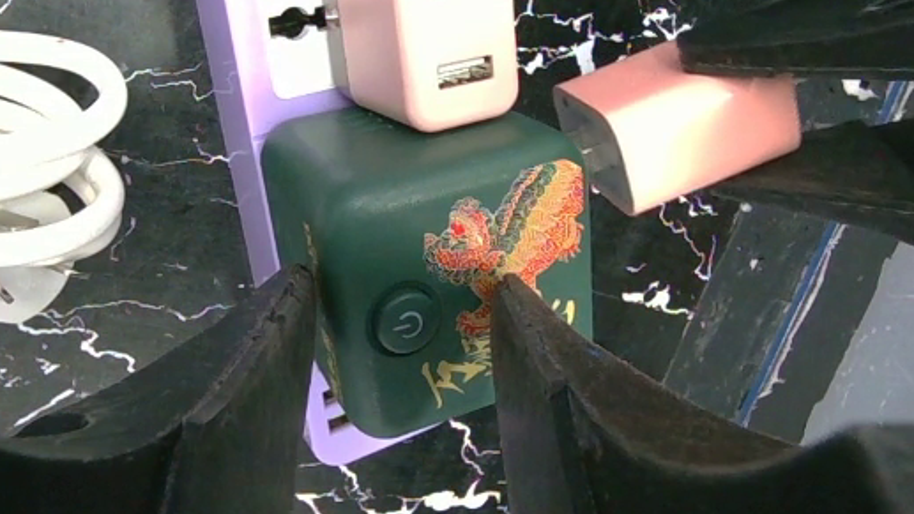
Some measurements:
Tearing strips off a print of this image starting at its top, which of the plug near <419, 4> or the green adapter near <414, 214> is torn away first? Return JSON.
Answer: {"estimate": "the plug"}
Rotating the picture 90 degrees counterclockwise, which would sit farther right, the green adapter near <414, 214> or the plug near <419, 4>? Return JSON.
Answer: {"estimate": "the green adapter"}
